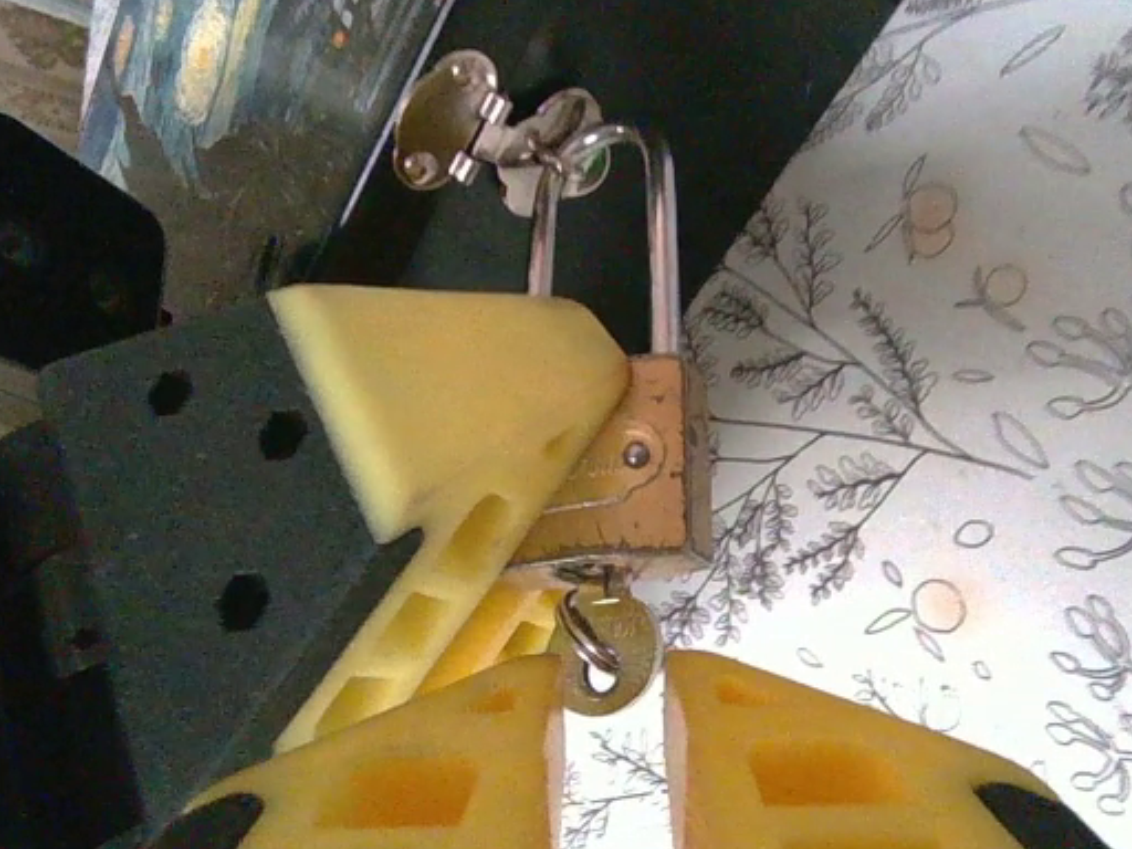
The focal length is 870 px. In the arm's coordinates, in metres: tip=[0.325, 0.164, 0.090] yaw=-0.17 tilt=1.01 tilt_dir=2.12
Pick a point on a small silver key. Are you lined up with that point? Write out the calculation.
Small silver key: pixel (609, 655)
Spot straight below the gripper: (937, 652)
Offset right in the image ≈ -0.009 m
Offset up in the image ≈ 0.004 m
Image right, in the arm's axes = (cos(yaw), sin(yaw)) = (cos(-0.17), sin(-0.17)) = (0.986, -0.169)
Image up, in the arm's axes = (-sin(yaw), cos(yaw)) = (0.169, 0.986)
Move = offset right · image right + offset up · image up = -0.009 · (0.986, -0.169) + 0.004 · (0.169, 0.986) = (-0.008, 0.005) m
New position = tip + move = (0.325, 0.164) + (-0.008, 0.005) = (0.317, 0.169) m
Length of the move = √((-0.008)² + 0.005²) = 0.009 m
Lined up (within 0.02 m)? 0.009 < 0.02, so yes
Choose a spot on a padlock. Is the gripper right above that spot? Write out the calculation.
Padlock: pixel (642, 469)
Spot straight below the gripper: (937, 652)
Offset right in the image ≈ 0.000 m
Offset up in the image ≈ 0.025 m
Image right, in the arm's axes = (cos(yaw), sin(yaw)) = (cos(-0.17), sin(-0.17)) = (0.986, -0.169)
Image up, in the arm's axes = (-sin(yaw), cos(yaw)) = (0.169, 0.986)
Move = offset right · image right + offset up · image up = 0.000 · (0.986, -0.169) + 0.025 · (0.169, 0.986) = (0.004, 0.025) m
New position = tip + move = (0.325, 0.164) + (0.004, 0.025) = (0.329, 0.189) m
Length of the move = √(0.004² + 0.025²) = 0.025 m
Lined up (within 0.02 m)? 0.025 ≥ 0.02, so no
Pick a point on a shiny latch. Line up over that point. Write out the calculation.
Shiny latch: pixel (469, 129)
Spot straight below the gripper: (937, 652)
Offset right in the image ≈ -0.023 m
Offset up in the image ≈ 0.077 m
Image right, in the arm's axes = (cos(yaw), sin(yaw)) = (cos(-0.17), sin(-0.17)) = (0.986, -0.169)
Image up, in the arm's axes = (-sin(yaw), cos(yaw)) = (0.169, 0.986)
Move = offset right · image right + offset up · image up = -0.023 · (0.986, -0.169) + 0.077 · (0.169, 0.986) = (-0.010, 0.080) m
New position = tip + move = (0.325, 0.164) + (-0.010, 0.080) = (0.315, 0.244) m
Length of the move = √((-0.010)² + 0.080²) = 0.081 m
Already lined up (within 0.02 m)? 0.081 ≥ 0.02, so no
